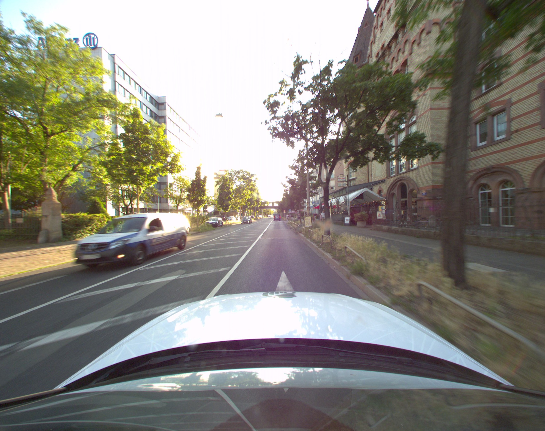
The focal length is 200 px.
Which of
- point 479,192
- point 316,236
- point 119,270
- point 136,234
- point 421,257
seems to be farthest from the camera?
point 479,192

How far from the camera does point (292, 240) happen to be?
12.4m

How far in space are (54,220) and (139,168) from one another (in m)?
5.57

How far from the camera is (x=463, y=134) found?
10.5 ft

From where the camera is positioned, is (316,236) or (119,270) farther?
(316,236)

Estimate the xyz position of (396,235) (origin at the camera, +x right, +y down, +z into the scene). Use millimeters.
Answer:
(6163, 1080, 10499)

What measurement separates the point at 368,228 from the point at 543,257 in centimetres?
1054

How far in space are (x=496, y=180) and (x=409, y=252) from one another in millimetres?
10731

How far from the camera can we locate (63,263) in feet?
25.5

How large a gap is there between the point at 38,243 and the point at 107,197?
25.5 meters

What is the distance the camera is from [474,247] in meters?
6.60

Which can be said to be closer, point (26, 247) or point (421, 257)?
point (421, 257)

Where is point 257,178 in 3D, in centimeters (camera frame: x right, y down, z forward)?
(-487, -914, 5295)

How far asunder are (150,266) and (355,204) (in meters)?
26.3

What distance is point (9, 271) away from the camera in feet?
21.4

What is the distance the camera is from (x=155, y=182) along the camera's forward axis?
1389 centimetres

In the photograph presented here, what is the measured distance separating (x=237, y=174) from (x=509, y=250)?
167 feet

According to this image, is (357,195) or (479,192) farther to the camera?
(357,195)

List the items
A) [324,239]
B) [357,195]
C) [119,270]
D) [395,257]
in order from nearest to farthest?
[395,257]
[119,270]
[324,239]
[357,195]

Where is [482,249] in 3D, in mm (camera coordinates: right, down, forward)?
(6225, 1050, 6173)

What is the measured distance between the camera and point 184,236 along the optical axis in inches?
397

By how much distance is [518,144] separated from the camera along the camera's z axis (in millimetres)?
10644

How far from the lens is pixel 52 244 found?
1150 centimetres
